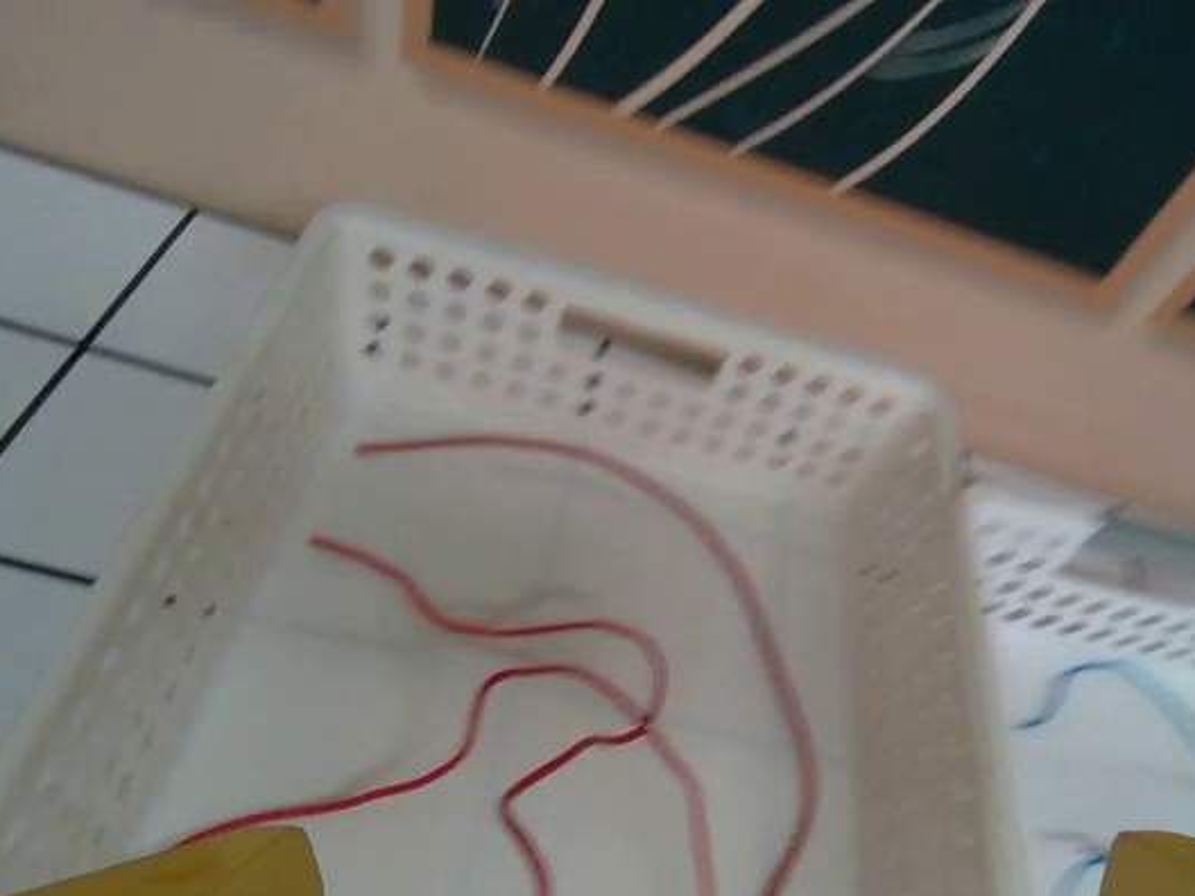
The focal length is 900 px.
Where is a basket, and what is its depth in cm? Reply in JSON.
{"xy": [929, 682], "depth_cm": 31.6}
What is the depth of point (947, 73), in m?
0.34
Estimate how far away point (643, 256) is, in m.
0.41
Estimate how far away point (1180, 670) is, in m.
0.42
